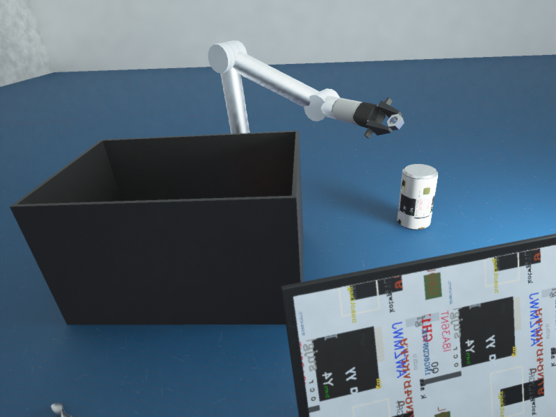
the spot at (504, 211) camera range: 811 mm
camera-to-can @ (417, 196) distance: 731 mm
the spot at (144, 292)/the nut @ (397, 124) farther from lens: the nut @ (397, 124)
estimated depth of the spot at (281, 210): 476 mm
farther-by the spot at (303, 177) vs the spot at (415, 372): 663 mm
